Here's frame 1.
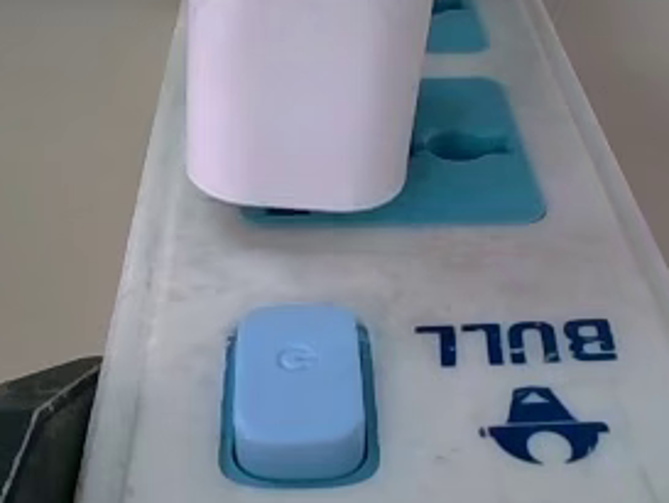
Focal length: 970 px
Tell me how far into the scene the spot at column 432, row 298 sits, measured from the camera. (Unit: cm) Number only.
9.0
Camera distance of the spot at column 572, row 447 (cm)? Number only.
7.6
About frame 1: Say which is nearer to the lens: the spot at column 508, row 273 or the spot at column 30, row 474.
spot at column 30, row 474
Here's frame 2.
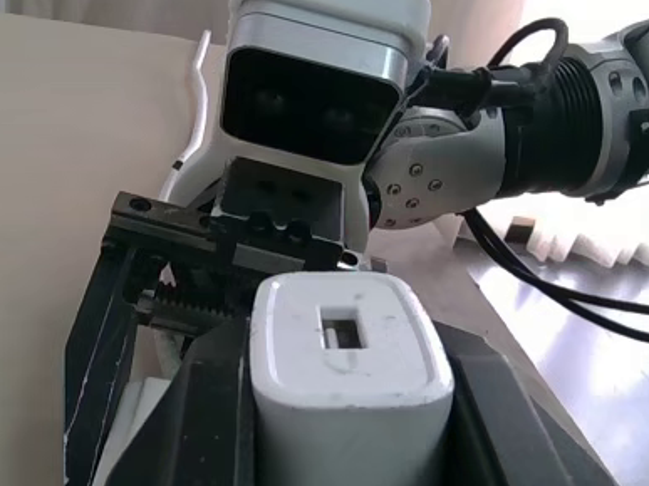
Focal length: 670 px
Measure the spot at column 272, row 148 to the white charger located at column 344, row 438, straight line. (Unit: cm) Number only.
13.4
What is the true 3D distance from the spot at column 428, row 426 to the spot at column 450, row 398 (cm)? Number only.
0.4
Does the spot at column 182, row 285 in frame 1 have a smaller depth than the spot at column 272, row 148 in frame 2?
Yes.
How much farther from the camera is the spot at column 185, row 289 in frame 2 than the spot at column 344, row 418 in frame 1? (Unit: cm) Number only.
11.8
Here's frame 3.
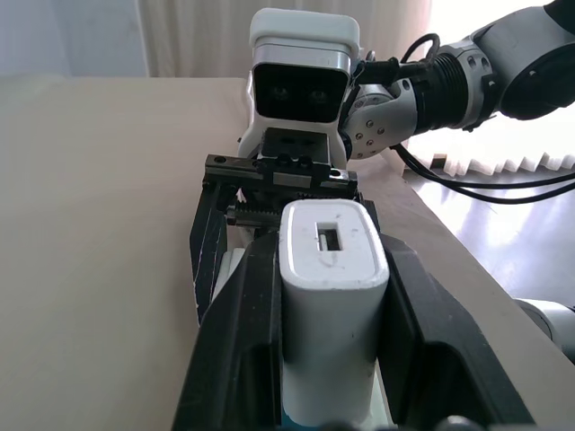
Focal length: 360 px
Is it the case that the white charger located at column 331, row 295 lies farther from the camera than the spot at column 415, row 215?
No.
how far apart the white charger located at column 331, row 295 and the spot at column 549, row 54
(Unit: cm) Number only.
23.8
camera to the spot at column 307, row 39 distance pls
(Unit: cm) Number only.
14.1
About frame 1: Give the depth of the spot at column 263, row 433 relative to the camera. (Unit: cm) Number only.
7.4
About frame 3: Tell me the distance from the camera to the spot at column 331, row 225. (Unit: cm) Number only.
8.7
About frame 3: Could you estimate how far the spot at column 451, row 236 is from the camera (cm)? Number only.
24.9
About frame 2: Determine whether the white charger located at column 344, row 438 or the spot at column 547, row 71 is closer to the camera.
white charger located at column 344, row 438
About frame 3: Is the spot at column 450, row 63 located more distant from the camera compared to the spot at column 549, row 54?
Yes.
